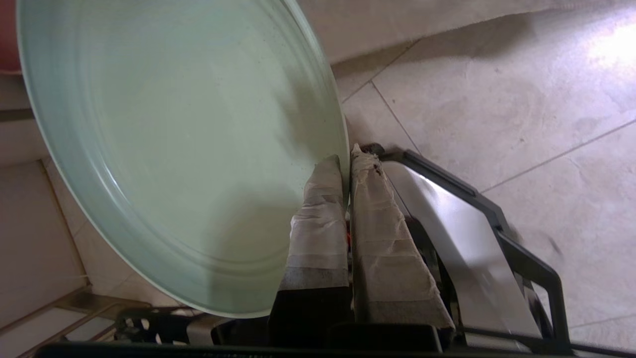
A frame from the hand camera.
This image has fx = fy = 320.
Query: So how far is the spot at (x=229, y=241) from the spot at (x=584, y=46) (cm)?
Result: 65.3
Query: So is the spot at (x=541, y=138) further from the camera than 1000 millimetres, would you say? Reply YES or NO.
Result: NO
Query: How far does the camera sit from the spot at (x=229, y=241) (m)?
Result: 0.193
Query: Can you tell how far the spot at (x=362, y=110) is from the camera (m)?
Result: 0.728
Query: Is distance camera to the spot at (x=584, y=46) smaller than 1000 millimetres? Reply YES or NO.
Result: YES
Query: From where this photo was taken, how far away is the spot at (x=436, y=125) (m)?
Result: 0.667
